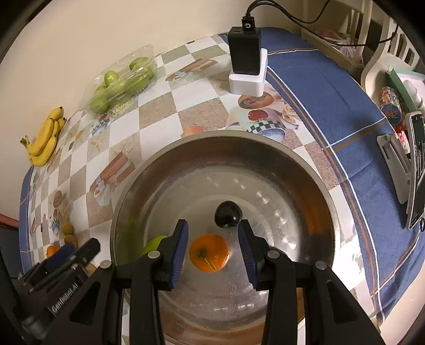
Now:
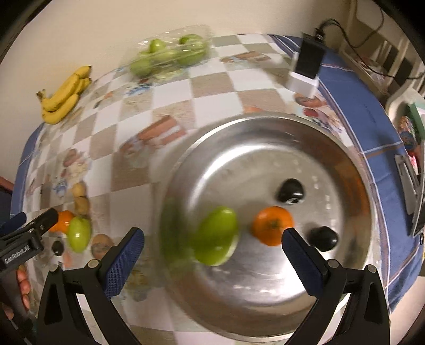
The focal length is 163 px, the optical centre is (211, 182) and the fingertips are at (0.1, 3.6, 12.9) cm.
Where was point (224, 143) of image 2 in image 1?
[160, 175]
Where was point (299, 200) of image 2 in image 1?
[236, 224]
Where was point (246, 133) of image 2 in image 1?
[181, 159]
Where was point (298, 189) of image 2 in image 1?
[234, 213]
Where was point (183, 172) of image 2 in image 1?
[127, 210]
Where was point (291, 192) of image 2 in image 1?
[226, 216]
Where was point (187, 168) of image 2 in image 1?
[131, 205]
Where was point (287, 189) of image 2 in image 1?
[222, 213]
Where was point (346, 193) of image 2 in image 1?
[301, 203]
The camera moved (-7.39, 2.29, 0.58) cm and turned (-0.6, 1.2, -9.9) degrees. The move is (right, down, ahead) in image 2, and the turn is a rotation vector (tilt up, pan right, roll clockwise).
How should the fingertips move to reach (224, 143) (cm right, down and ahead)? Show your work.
Match in image 1: (160, 175)
Lens distortion: small
With the camera's turn undone = (160, 175) rotated by (0.6, -1.2, 9.9) degrees = (158, 164)
Disparity in x = 158 − 224 = -66 px
Pixels from centre = 158 − 211 = -53 px
Depth = (focal length × move right − pixels from centre × move ahead) / disparity = (163 × (-7.39) − (-53) × 0.58) / (-66) = (-1204.57 − (-30.74)) / (-66) = -1173.83 / (-66) = 17.8 cm
Right of the camera ≈ 1.4 cm
Down from the camera ≈ -4.4 cm
From the fingertips = (right, down, depth) − fingertips = (1.4, -4.4, 17.8) − (0.1, 3.6, 12.9) = (1.3, -8.0, 4.9) cm
Between the fingers? no
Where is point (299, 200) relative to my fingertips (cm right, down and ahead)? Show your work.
Match in image 1: (236, 224)
Lens distortion: too large to triangulate
Depth by eye ≈ 14.4 cm
Right of the camera ≈ 8.7 cm
Down from the camera ≈ 1.8 cm
From the fingertips = (right, down, depth) − fingertips = (8.7, 1.8, 14.4) − (0.1, 3.6, 12.9) = (8.6, -1.8, 1.5) cm
Between the fingers? no
